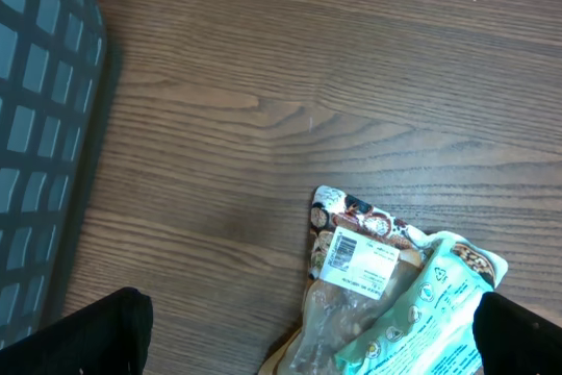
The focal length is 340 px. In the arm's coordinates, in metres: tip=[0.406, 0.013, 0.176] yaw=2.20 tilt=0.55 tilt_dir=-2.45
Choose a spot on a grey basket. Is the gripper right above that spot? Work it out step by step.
Grey basket: at (40, 36)
Spot straight below the gripper: (315, 254)
Offset right in the image ≈ -0.155 m
Offset up in the image ≈ 0.127 m
Image right, in the arm's axes = (cos(yaw), sin(yaw)) = (cos(2.20), sin(2.20)) = (-0.589, 0.808)
Image up, in the arm's axes = (-sin(yaw), cos(yaw)) = (-0.808, -0.589)
Move = offset right · image right + offset up · image up = -0.155 · (-0.589, 0.808) + 0.127 · (-0.808, -0.589) = (-0.011, -0.200) m
Target = tip + move = (0.406, 0.013) + (-0.011, -0.200) = (0.395, -0.187) m
Distance to move = √((-0.011)² + (-0.200)²) = 0.200 m
Lined up (within 0.02 m)? 0.200 ≥ 0.02, so no
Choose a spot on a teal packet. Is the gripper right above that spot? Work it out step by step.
Teal packet: at (416, 342)
Spot straight below the gripper: (315, 254)
Offset right in the image ≈ 0.067 m
Offset up in the image ≈ -0.055 m
Image right, in the arm's axes = (cos(yaw), sin(yaw)) = (cos(2.20), sin(2.20)) = (-0.589, 0.808)
Image up, in the arm's axes = (-sin(yaw), cos(yaw)) = (-0.808, -0.589)
Move = offset right · image right + offset up · image up = 0.067 · (-0.589, 0.808) + (-0.055) · (-0.808, -0.589) = (0.005, 0.087) m
Target = tip + move = (0.406, 0.013) + (0.005, 0.087) = (0.411, 0.100) m
Distance to move = √(0.005² + 0.087²) = 0.087 m
Lined up (within 0.02 m)? 0.087 ≥ 0.02, so no
